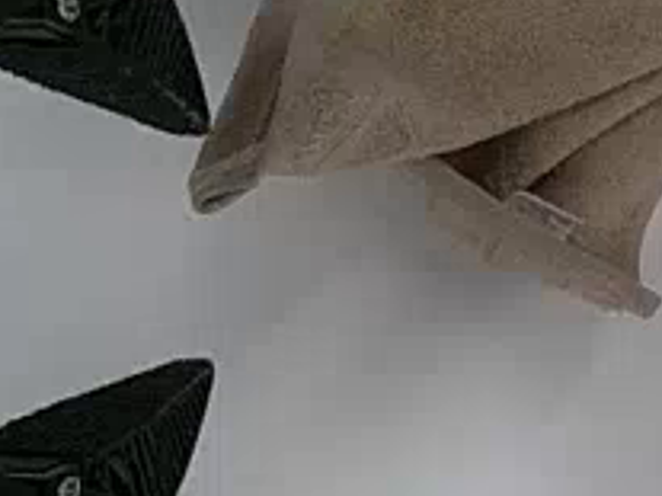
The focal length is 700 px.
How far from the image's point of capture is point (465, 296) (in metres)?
0.301

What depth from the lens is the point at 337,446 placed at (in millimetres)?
305

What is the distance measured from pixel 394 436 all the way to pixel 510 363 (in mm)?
61

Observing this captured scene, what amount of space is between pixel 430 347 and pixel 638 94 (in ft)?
0.461

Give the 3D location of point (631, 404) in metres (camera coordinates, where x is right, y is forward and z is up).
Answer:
(0.146, 0.319, -0.077)

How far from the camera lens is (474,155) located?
278 millimetres

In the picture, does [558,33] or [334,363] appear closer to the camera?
[558,33]

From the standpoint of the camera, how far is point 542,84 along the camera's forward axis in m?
0.262

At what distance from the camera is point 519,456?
316 millimetres

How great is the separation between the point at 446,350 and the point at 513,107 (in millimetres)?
111

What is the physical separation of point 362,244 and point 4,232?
131 mm

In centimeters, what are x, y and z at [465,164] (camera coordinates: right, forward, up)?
(5.5, 27.8, 3.4)

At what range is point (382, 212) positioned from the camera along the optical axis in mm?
292

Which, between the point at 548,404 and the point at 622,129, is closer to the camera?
the point at 622,129

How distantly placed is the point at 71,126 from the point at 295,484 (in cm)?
16.9

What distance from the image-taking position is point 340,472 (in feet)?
1.009

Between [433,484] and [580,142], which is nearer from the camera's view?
[580,142]

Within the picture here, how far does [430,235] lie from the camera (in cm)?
29.5

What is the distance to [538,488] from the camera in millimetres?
320

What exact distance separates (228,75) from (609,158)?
15.9 centimetres

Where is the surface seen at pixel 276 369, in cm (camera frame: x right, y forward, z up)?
(-2.1, 29.7, -5.0)
